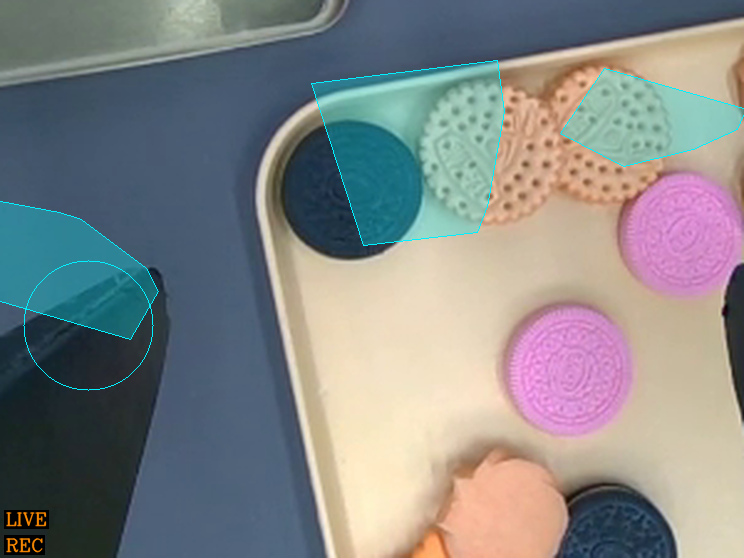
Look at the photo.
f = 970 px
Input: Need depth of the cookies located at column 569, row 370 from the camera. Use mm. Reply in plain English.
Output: Its depth is about 330 mm.
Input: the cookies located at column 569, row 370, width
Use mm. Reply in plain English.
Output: roughly 46 mm
